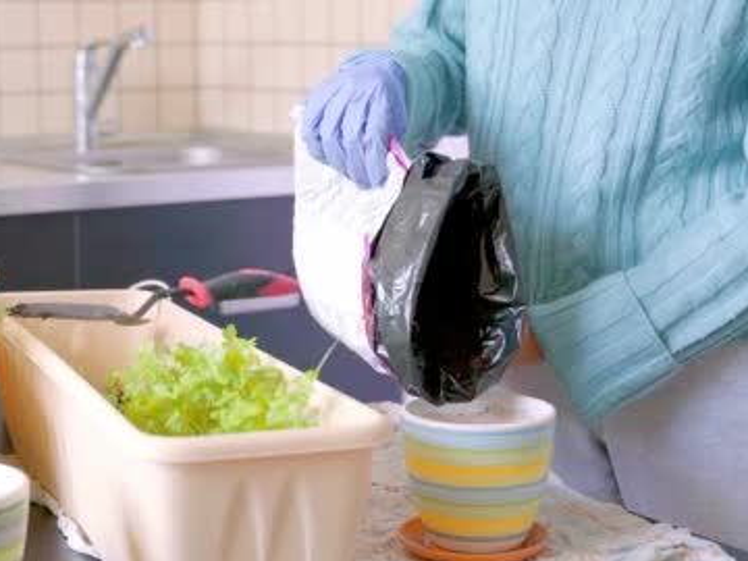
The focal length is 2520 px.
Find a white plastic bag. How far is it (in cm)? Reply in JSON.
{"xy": [339, 246], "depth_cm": 238.7}
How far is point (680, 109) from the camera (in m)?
2.59
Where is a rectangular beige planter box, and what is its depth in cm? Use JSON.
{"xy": [185, 491], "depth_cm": 204.3}
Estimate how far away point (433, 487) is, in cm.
227.3
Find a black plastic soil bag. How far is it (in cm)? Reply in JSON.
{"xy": [447, 281], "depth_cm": 230.6}
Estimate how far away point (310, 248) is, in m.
2.45
